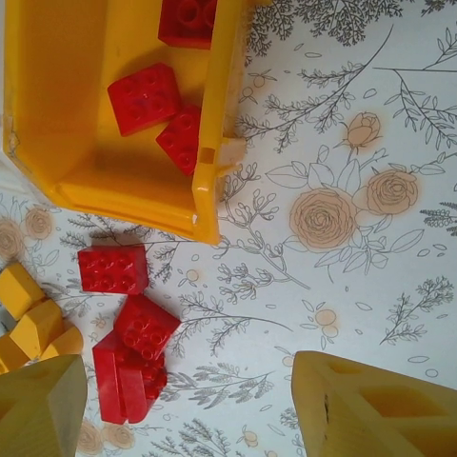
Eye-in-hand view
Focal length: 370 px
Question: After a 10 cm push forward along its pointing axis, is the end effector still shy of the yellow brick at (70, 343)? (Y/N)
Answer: Y

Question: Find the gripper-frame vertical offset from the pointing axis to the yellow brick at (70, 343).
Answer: In the gripper's own frame, the vertical correction needed to align with the yellow brick at (70, 343) is 14.5 cm down.

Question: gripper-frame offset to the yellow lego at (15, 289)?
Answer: In the end effector's own frame, reaching the yellow lego at (15, 289) takes a move of 14.3 cm left, 10.8 cm down and 19.3 cm forward.

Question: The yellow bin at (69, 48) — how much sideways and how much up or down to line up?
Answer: Before approaching the yellow bin, the arm must first move 7.0 cm left and 7.6 cm up.

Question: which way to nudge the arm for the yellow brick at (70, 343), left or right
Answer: To center on the yellow brick at (70, 343), the arm must translate left.

